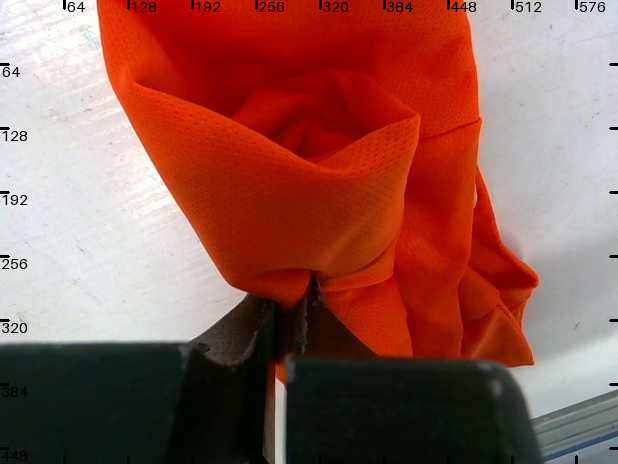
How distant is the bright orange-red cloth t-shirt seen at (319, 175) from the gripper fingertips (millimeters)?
67 mm
